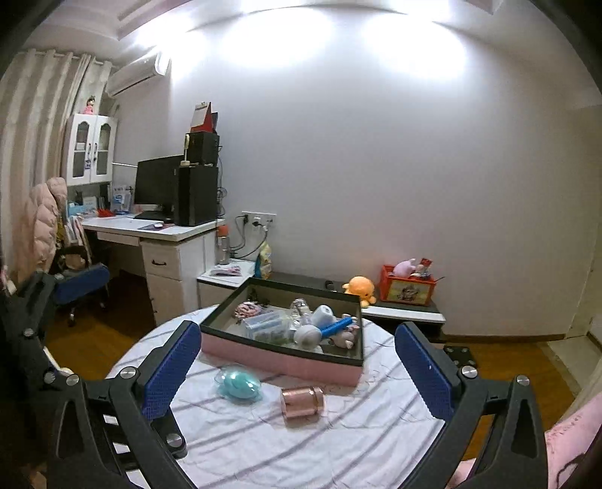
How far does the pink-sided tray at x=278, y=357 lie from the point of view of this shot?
Approx. 33.3 cm
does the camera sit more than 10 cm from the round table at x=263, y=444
Yes
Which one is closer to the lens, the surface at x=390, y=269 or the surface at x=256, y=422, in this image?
The surface at x=256, y=422
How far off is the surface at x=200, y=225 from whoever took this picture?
Approx. 127.3 cm
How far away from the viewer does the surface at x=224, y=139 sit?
Approx. 138.5 cm
